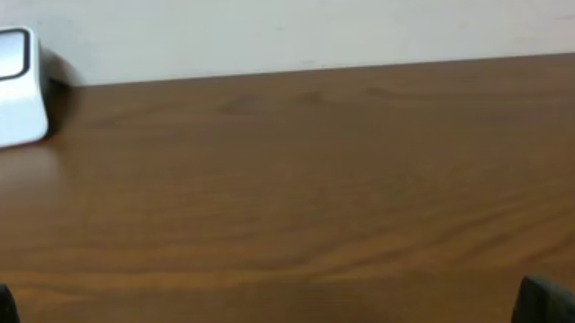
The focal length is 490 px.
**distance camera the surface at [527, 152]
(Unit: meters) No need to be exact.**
0.44

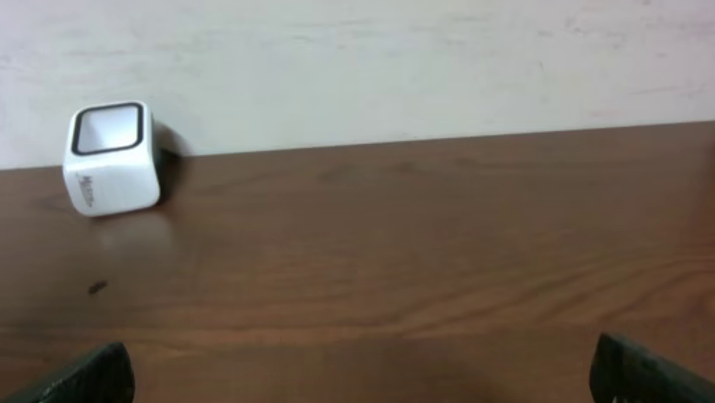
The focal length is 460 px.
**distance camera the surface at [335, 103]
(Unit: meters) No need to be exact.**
0.58

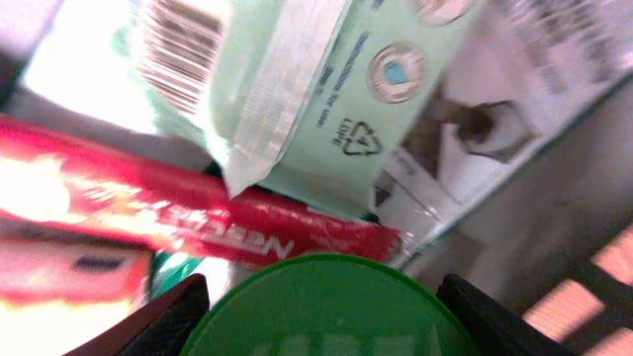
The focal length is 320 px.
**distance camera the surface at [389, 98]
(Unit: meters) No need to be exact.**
0.08

